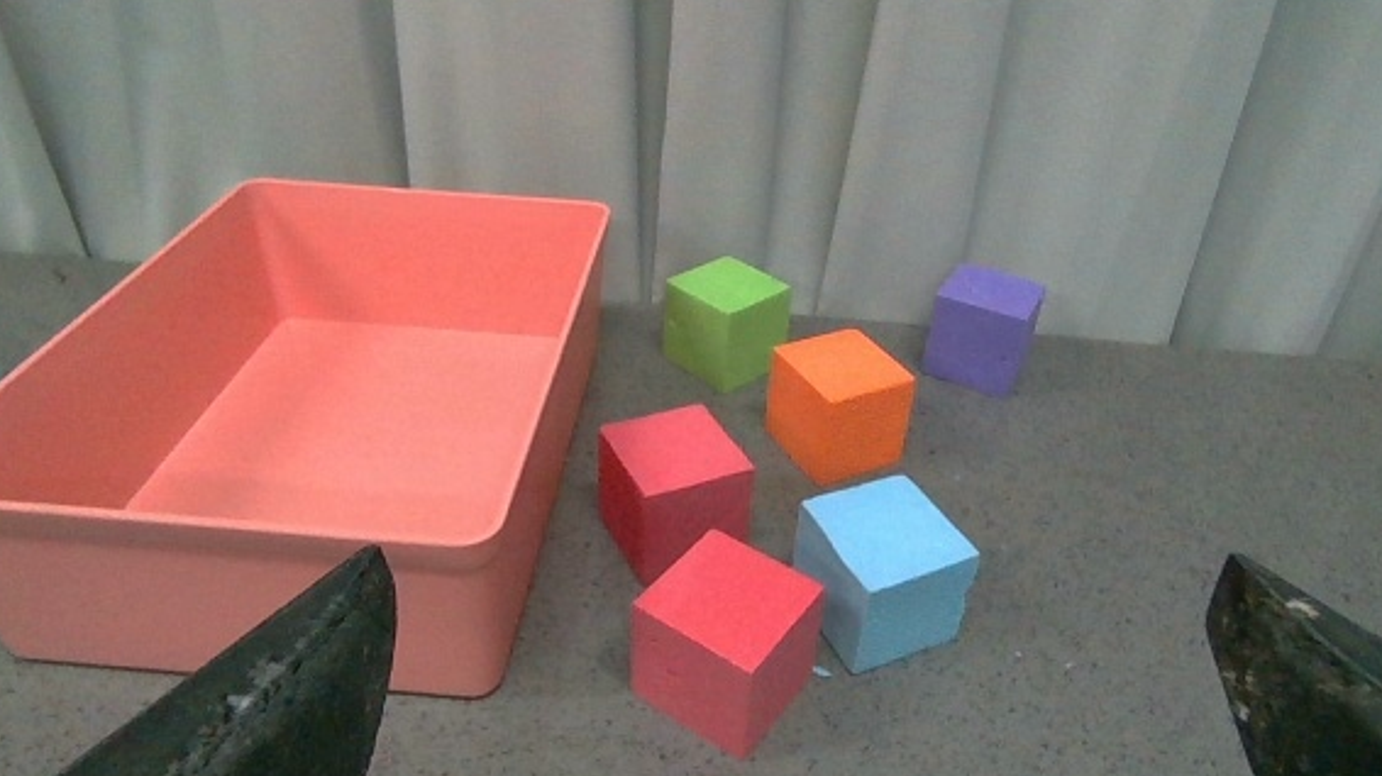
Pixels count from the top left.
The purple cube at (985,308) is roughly 6.5 cm across.
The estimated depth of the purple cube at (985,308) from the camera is 63.3 cm.
